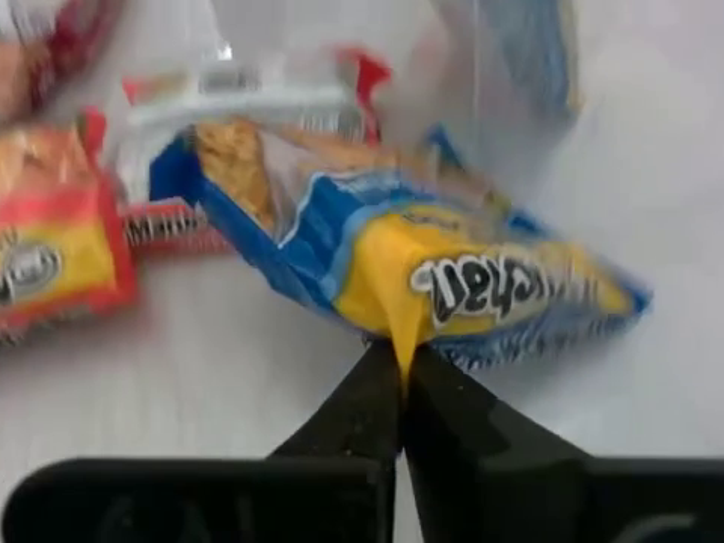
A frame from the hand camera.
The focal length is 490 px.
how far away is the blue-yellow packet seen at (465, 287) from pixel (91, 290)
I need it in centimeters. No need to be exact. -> 15 centimeters
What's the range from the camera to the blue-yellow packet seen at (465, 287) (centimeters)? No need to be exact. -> 11 centimeters
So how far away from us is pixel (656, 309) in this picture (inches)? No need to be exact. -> 7 inches
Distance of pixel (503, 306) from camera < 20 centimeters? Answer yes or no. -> yes
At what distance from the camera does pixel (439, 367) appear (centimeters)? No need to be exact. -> 9 centimeters
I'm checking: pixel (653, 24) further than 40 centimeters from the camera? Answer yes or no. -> no
